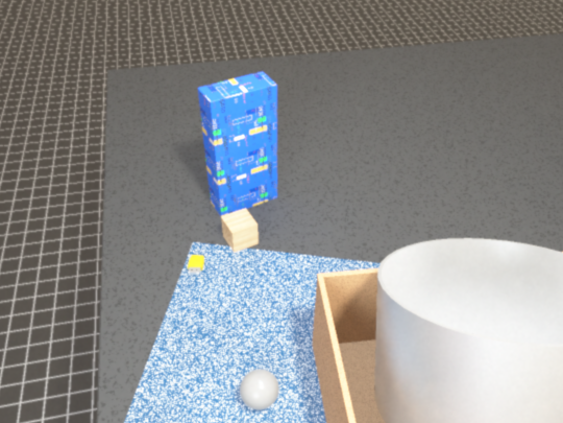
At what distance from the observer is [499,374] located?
0.351 m

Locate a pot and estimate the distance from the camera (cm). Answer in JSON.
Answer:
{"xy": [518, 385], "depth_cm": 34.9}

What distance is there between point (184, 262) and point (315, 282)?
170 millimetres

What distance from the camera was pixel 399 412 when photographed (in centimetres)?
41.6

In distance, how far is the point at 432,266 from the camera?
0.527 metres

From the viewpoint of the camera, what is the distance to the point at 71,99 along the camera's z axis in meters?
2.485

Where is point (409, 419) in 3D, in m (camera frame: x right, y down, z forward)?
(0.097, 0.158, 0.408)

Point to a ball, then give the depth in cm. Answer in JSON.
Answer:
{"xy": [259, 389], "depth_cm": 53.1}

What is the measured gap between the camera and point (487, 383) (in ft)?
1.168

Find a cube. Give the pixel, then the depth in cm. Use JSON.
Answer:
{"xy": [240, 230], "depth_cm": 70.0}

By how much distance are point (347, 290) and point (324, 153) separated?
1.239ft

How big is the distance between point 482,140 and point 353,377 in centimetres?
51.9

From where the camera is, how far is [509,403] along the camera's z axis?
35.5 cm

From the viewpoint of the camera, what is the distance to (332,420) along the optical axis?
506 millimetres

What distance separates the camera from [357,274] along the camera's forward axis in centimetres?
53.3

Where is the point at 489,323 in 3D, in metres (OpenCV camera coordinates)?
(0.211, 0.113, 0.543)
